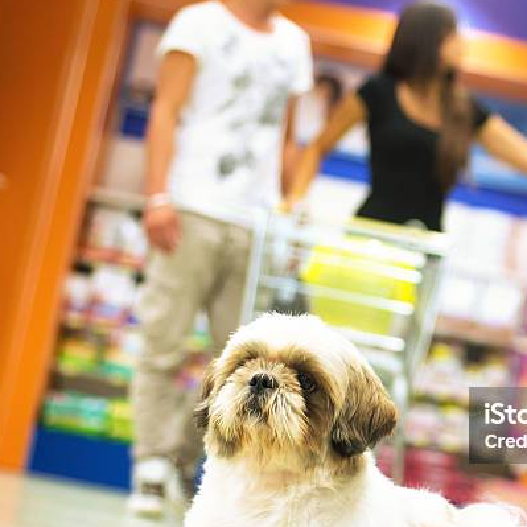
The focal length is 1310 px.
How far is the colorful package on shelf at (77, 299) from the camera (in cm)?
848.4
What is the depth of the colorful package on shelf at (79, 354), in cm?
847.7
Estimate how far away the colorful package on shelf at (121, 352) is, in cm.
850.0
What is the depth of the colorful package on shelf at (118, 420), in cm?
844.5
